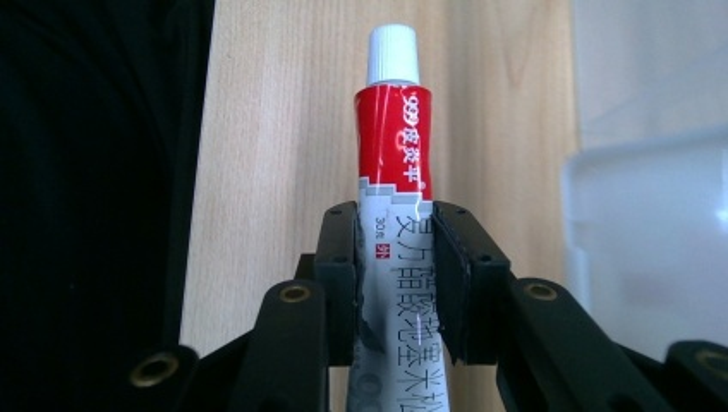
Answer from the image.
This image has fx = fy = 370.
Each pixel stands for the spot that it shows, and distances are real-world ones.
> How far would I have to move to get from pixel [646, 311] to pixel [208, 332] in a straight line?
About 16.5 centimeters.
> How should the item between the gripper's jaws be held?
Grip it gently around the body so that it doesn't get squashed and squeeze out its contents.
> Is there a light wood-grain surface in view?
Yes, there is.
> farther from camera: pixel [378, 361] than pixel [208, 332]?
No
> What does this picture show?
A black gripper holds a red and white tube with a white cap and Chinese writing above a light wood surface, with a dark area on the left and a translucent plastic container on the right.
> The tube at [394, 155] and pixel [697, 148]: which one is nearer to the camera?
The tube at [394, 155] sits closer.
